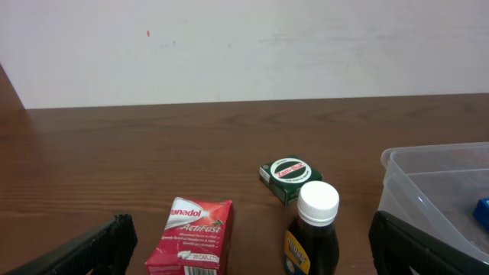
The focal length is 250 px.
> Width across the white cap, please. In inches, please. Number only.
1.1
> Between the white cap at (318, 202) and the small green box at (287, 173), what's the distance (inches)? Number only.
6.4
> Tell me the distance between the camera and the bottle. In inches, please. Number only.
7.8
